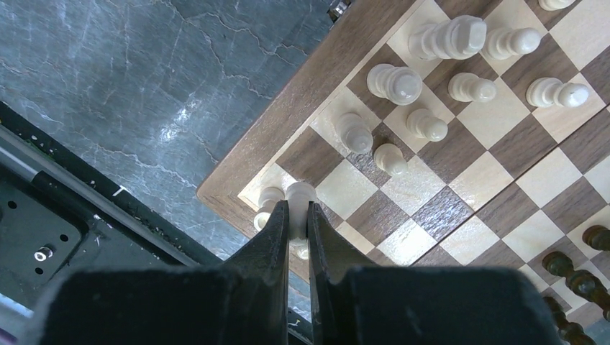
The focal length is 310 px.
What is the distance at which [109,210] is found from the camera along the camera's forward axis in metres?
0.243

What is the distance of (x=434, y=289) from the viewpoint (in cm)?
3.3

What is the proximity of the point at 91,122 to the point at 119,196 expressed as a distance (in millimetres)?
65

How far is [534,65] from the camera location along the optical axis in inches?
6.63

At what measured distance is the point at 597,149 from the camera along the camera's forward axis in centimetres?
18.4

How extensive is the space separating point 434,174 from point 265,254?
141 millimetres

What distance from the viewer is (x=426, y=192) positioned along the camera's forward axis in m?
0.195

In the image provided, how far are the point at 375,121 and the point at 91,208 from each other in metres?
0.216

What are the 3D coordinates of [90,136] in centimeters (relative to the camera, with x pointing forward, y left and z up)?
(21.1, 14.7, 2.5)

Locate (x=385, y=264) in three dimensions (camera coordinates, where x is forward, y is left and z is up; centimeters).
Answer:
(21.4, -5.7, -6.3)

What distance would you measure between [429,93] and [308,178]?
0.086 m

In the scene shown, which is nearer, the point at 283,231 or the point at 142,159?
the point at 283,231

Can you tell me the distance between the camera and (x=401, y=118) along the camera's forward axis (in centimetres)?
18.0

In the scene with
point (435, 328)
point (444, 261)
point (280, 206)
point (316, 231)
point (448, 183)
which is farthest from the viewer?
point (444, 261)

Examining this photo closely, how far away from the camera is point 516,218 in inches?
7.91

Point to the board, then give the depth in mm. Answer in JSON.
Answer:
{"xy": [259, 154], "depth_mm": 189}

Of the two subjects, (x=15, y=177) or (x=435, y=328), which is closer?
(x=435, y=328)

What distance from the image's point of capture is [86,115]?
0.676 ft
